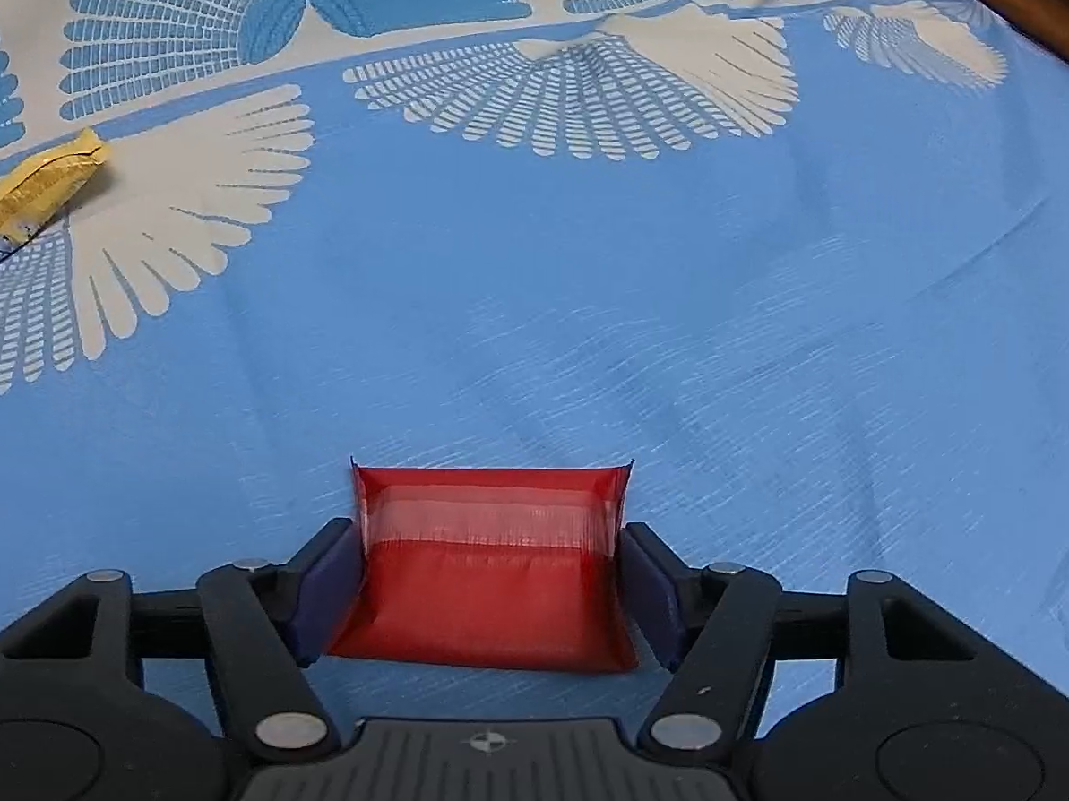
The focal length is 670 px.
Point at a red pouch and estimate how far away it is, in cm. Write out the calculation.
Location: (489, 569)
Edges: (482, 469), (482, 667)
Apparent span = 667 − 469 = 198 px
True span ≈ 4.2 cm
Depth = focal length × true span / apparent span = 670 × 4.2 / 198 = 14.2 cm
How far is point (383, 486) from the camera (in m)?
0.143
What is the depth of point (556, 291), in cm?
21.6
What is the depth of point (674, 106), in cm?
29.4
